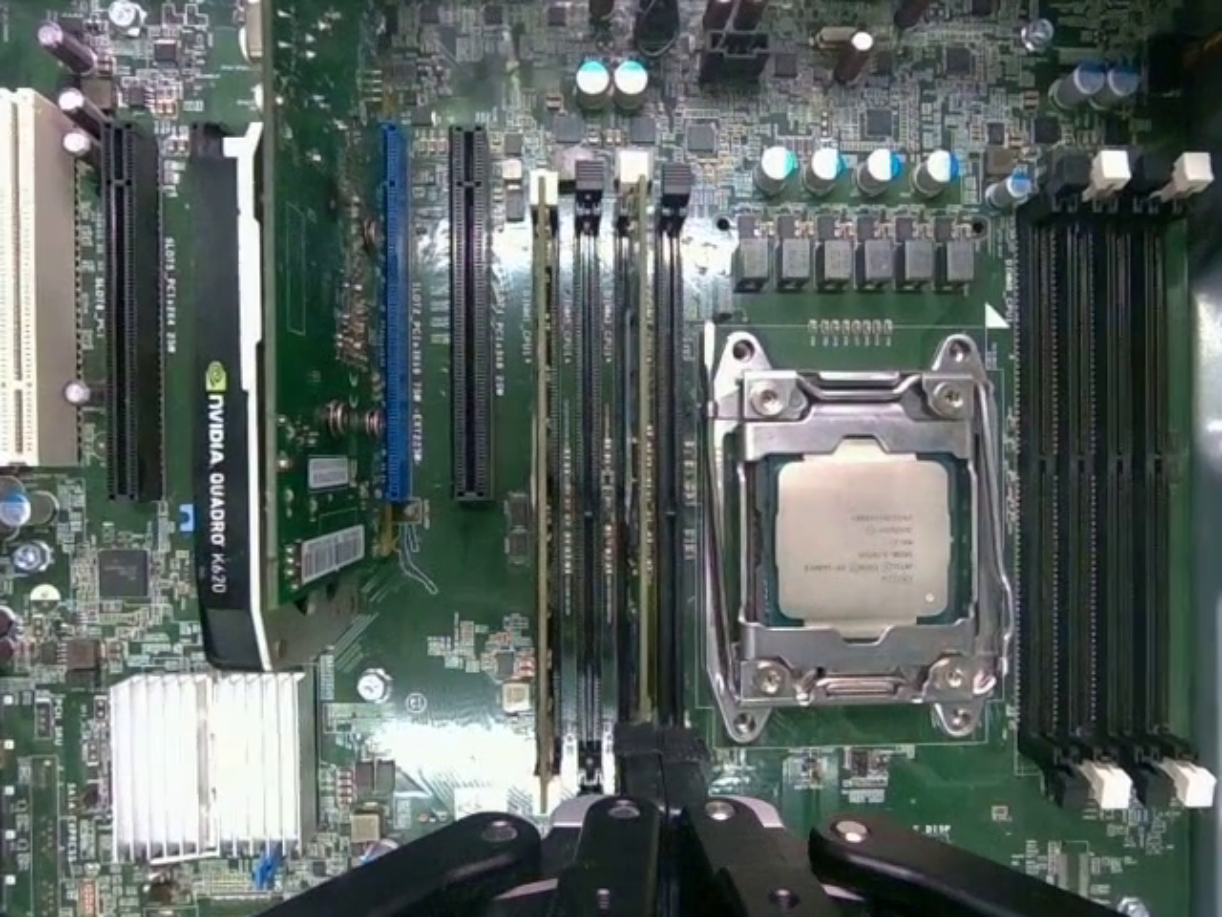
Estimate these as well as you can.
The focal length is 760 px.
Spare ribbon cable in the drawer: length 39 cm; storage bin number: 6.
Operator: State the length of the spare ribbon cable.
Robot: The spare ribbon cable is 39 cm long.
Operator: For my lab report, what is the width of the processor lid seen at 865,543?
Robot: About 1.7 in
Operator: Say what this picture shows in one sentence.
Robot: It shows a top-down view of a computer motherboard with a robotic gripper reaching in among its components.
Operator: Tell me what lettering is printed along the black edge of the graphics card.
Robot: NVIDIA QUADRO K620
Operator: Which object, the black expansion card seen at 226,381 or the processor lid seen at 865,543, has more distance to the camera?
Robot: The processor lid
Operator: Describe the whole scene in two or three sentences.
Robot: A green computer motherboard fills the view, with a metal-framed processor on the right, memory slots on both sides of it and a graphics card on the left. A pale finned heatsink sits at the lower left. Black gripper fingers reach in from the bottom edge toward the memory modules beside the processor.
